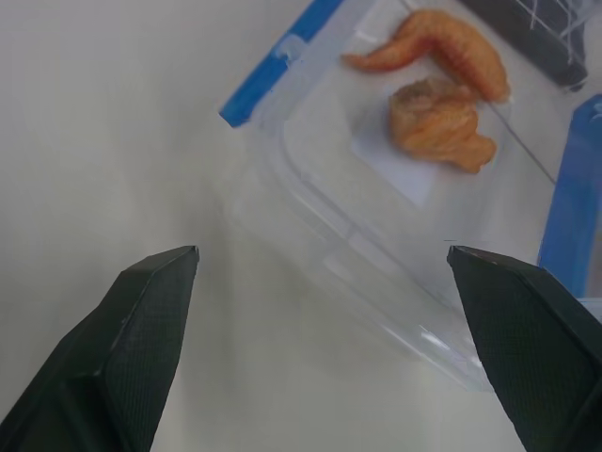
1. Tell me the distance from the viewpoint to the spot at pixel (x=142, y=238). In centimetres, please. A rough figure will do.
Around 13 centimetres.
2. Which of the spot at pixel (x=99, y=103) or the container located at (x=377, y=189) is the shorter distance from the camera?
The spot at pixel (x=99, y=103), it seems.
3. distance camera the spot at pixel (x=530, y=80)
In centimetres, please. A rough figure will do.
I'd say 24 centimetres.
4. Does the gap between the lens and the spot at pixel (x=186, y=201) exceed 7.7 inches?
No
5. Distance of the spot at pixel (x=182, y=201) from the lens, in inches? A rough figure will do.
Its depth is about 5 inches.
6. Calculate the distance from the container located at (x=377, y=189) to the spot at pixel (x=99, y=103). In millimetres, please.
Somewhere around 119 millimetres.
